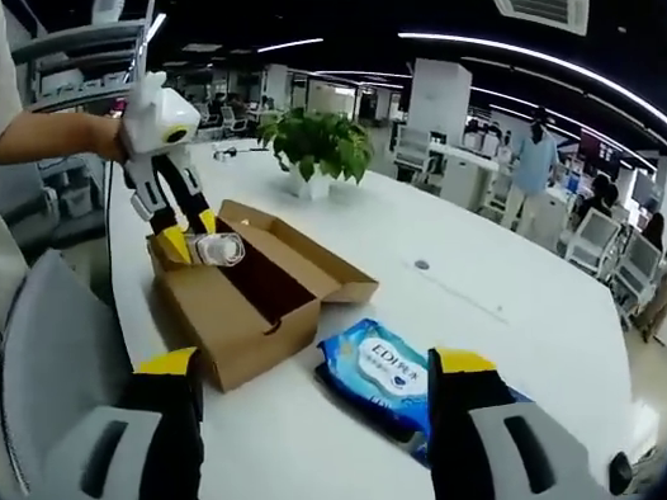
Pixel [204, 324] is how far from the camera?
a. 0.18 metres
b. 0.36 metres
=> b. 0.36 metres
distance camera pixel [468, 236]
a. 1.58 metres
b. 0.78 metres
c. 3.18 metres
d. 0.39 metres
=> b. 0.78 metres
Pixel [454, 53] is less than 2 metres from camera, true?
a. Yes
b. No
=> b. No
